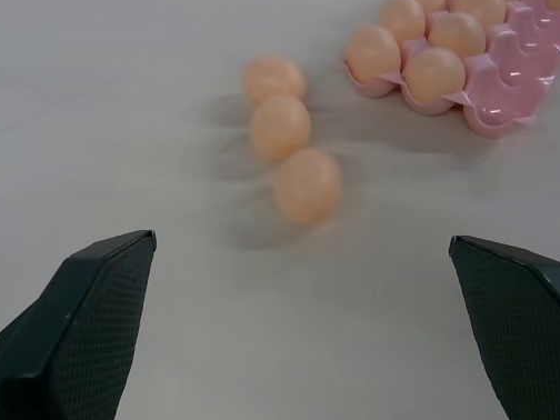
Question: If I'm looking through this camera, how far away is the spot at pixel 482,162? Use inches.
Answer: 10.8

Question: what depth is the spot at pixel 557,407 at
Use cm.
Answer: 6.6

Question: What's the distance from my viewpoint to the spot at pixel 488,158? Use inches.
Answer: 10.9

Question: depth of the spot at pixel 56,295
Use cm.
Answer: 6.7

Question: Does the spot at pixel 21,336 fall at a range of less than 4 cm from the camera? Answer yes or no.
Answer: no

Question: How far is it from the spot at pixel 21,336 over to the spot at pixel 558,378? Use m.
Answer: 0.079

